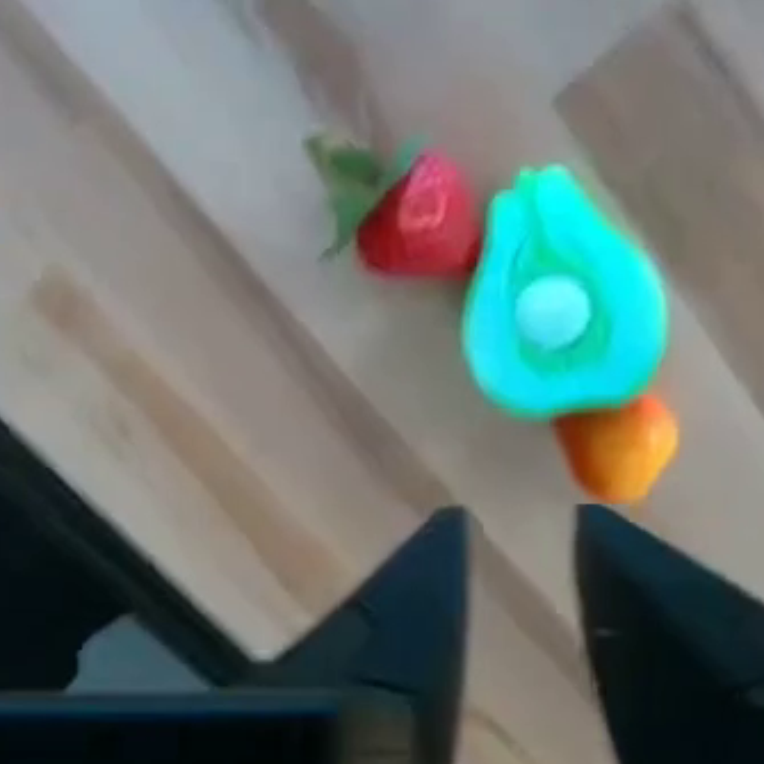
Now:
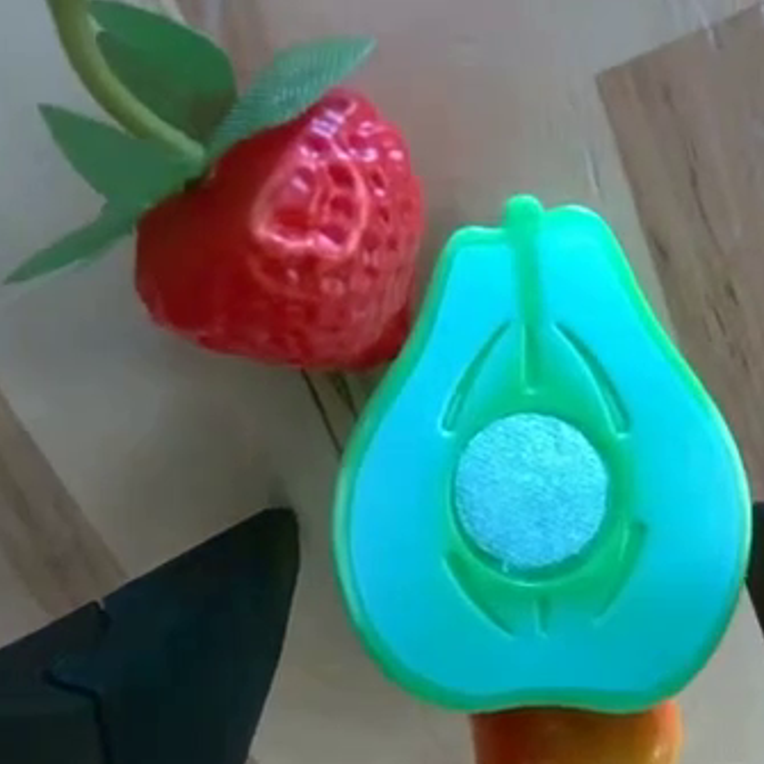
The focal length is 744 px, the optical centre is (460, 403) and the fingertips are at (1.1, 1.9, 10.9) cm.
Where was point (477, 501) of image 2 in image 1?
[527, 321]
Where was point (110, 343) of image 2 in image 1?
[350, 289]
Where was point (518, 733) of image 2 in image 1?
[576, 427]
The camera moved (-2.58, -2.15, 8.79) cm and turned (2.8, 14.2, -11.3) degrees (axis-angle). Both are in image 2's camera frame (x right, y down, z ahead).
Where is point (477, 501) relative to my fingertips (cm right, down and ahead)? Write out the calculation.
Match in image 1: (527, 321)
Lens distortion: small
Without the rotation = (527, 321) rotated by (-2.8, -14.2, 11.3) degrees = (354, 354)
Disparity in y = 354 - 501 = -147 px
Pixels from centre = 354 - 403 = -49 px
Depth = (focal length * move down - pixels from centre * move ahead) / disparity = (744 * (-2.15) - (-49) * 8.79) / (-147) = (-1599.6 - (-430.71)) / (-147) = -1168.89 / (-147) = 8.0 cm
Right of the camera = (x - centre x) * depth / focal length = (477 - 460) * 8.0 / 744 = 0.2 cm
Down from the camera = (y - centre y) * depth / focal length = (501 - 403) * 8.0 / 744 = 1.1 cm
Offset = (right, down, depth) - fingertips = (0.2, 1.1, 8.0) - (1.1, 1.9, 10.9) = (-0.9, -0.8, -2.9) cm
Between the fingers? maybe
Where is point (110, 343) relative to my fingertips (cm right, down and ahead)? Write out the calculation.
Match in image 1: (350, 289)
Lens distortion: small
Without the rotation = (350, 289) rotated by (-2.8, -14.2, 11.3) degrees = (176, 280)
Disparity in x = 176 - 110 = 66 px
Pixels from centre = 176 - 460 = -284 px
Depth = (focal length * move right - pixels from centre * move ahead) / disparity = (744 * (-2.58) - (-284) * 8.79) / 66 = (-1919.52 - (-2496.36)) / 66 = 576.84 / 66 = 8.7 cm
Right of the camera = (x - centre x) * depth / focal length = (110 - 460) * 8.7 / 744 = -4.1 cm
Down from the camera = (y - centre y) * depth / focal length = (343 - 403) * 8.7 / 744 = -0.7 cm
Offset = (right, down, depth) - fingertips = (-4.1, -0.7, 8.7) - (1.1, 1.9, 10.9) = (-5.2, -2.6, -2.2) cm
Between the fingers? no
